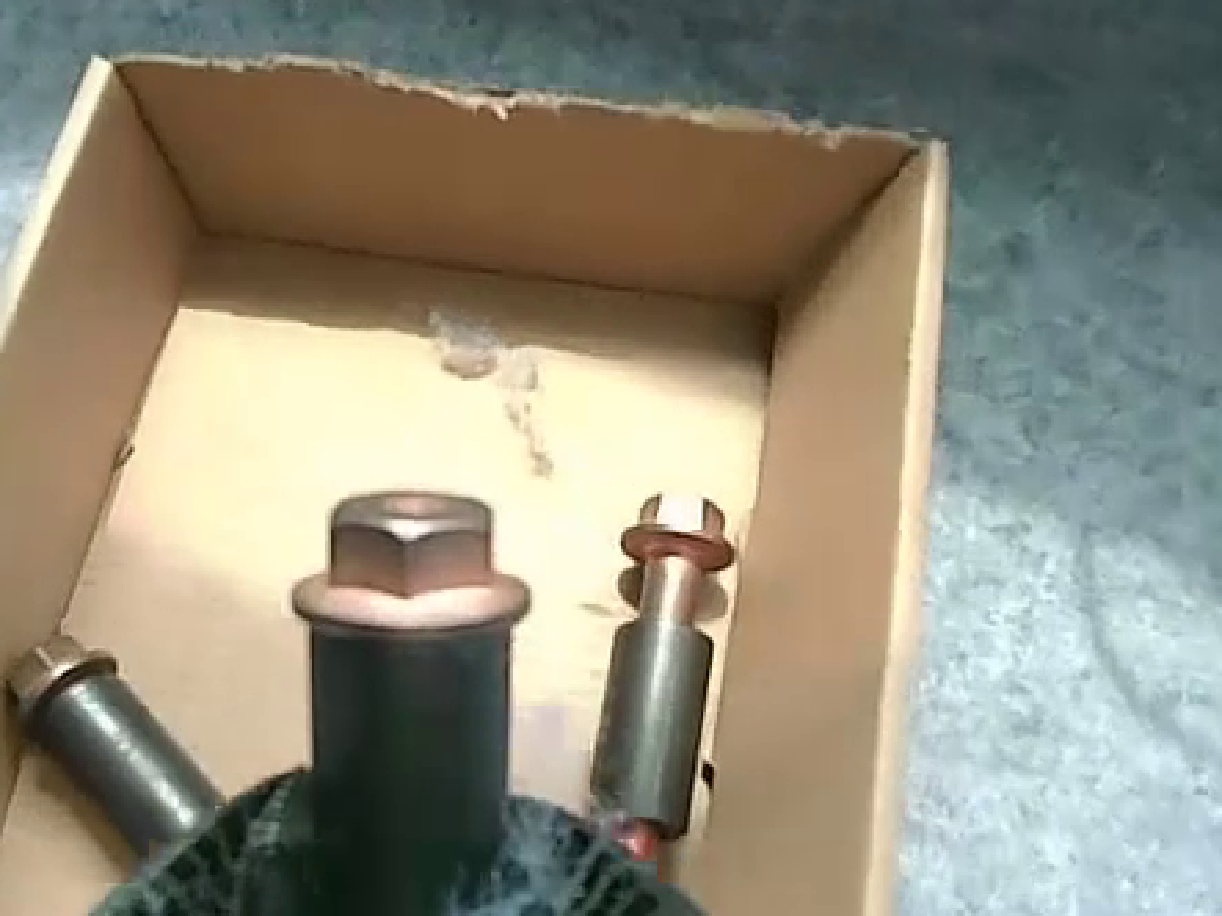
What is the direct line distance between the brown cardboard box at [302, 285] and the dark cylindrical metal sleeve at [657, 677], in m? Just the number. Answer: 0.117
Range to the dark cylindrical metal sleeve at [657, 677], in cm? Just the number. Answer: 21.1
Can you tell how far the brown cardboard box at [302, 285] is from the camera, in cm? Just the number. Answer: 26.4
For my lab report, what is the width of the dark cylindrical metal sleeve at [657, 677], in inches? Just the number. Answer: 0.7
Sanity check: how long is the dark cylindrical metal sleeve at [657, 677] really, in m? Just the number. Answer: 0.034
